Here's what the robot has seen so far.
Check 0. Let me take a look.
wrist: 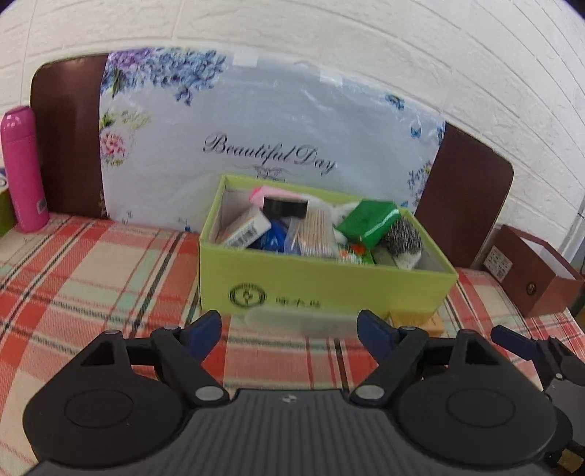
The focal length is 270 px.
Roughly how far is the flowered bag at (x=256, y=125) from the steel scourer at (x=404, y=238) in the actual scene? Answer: 224mm
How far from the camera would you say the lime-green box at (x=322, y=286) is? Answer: 253mm
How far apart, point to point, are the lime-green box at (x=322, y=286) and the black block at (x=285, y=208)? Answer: 87mm
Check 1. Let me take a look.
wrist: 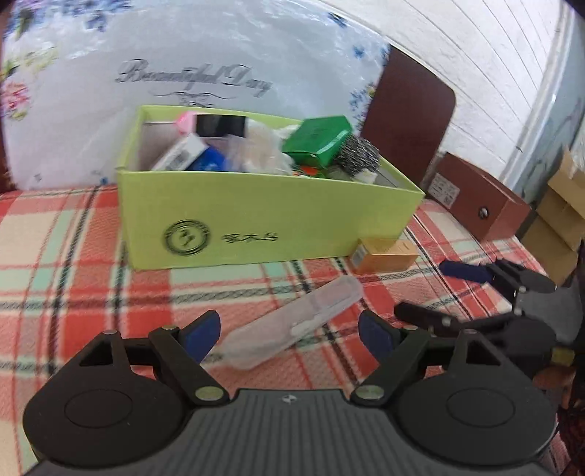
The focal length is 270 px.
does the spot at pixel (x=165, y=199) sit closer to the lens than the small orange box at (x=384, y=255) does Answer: Yes
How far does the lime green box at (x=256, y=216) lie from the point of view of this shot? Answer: 198mm
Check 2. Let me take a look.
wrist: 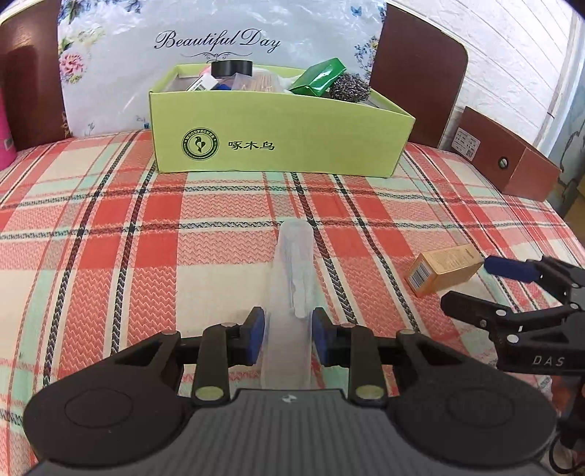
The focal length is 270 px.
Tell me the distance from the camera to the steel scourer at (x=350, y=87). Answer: 269mm
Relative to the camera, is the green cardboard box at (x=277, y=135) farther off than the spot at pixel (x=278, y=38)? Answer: No
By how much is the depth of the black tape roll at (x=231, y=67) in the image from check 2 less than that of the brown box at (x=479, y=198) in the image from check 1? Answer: 194mm
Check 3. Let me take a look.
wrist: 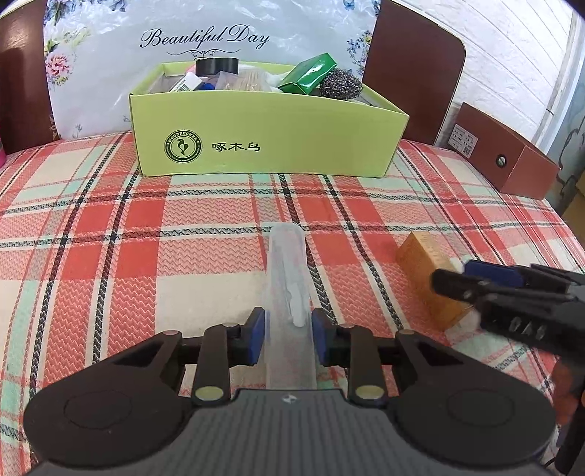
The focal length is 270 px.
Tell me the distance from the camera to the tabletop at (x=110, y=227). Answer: 191mm
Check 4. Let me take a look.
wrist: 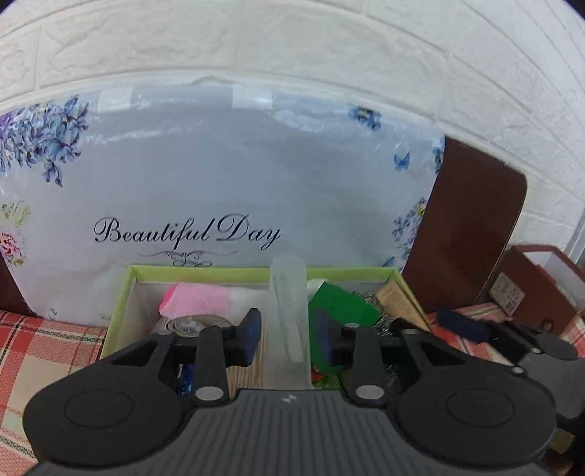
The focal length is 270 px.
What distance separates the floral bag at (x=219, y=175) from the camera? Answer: 202mm
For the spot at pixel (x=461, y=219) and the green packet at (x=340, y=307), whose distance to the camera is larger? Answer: The spot at pixel (x=461, y=219)
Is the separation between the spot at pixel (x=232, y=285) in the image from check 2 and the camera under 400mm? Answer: Yes
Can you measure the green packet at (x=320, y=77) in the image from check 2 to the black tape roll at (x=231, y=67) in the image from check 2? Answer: 99mm
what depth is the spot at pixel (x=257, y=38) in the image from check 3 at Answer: 283mm
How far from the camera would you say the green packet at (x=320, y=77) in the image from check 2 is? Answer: 262mm
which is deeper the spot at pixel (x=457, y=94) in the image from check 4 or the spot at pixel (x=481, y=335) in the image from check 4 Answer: The spot at pixel (x=457, y=94) in the image from check 4
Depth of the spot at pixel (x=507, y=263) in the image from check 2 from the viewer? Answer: 183mm
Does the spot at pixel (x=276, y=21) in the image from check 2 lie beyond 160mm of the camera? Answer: Yes
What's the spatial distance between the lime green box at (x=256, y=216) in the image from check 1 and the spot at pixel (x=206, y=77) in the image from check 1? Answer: 180mm
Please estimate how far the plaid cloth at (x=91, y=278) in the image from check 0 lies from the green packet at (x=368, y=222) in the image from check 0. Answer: 328mm
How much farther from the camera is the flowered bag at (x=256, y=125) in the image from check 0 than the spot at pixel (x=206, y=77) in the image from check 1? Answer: 69mm
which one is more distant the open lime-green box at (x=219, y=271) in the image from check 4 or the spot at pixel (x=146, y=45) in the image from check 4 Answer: The open lime-green box at (x=219, y=271) in the image from check 4
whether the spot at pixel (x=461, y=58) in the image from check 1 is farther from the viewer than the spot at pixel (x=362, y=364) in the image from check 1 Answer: Yes
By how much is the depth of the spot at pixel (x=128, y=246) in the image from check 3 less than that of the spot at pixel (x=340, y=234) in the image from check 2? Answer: 50mm
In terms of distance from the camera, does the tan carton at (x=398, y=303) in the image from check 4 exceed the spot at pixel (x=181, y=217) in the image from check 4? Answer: Yes
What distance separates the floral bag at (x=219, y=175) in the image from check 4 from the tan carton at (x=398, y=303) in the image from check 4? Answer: 218mm
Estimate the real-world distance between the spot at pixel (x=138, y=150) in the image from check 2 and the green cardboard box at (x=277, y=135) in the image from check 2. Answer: 174mm
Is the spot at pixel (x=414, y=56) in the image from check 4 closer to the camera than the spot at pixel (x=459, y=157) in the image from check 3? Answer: Yes
